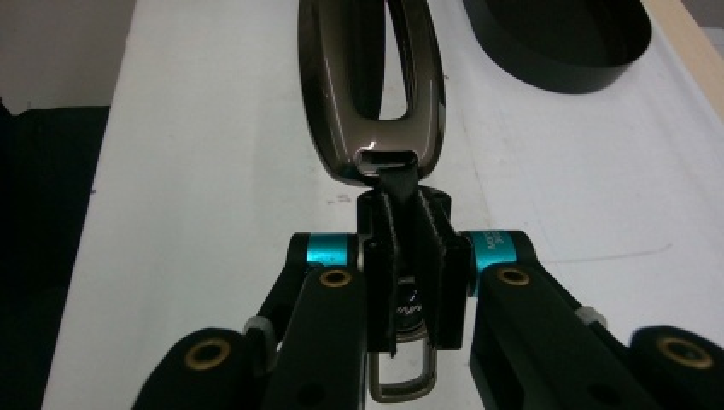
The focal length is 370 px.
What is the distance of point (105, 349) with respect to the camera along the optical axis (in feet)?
0.647

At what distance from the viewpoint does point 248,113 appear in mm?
277

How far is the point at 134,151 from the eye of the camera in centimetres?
25.4

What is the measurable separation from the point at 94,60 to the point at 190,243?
3.749 feet

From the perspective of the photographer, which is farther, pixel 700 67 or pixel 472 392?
pixel 700 67

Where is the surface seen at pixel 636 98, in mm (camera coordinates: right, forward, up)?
(247, 331, 96)

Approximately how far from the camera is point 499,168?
278mm

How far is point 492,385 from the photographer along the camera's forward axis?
0.229ft

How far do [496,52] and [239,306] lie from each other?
0.290m

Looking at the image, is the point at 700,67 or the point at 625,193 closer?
the point at 625,193

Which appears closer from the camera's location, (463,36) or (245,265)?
(245,265)

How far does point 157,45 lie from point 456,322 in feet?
1.075

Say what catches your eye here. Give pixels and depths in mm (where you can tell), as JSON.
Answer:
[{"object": "dark strap", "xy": [402, 257]}, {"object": "turquoise sleeve", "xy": [496, 250], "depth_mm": 79}]

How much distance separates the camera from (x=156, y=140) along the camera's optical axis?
259mm

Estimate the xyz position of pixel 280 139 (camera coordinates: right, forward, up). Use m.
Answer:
(-0.058, 0.269, 0.047)

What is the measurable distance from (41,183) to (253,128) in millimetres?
286

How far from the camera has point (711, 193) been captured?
291mm

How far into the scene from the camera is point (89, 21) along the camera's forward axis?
3.672 ft
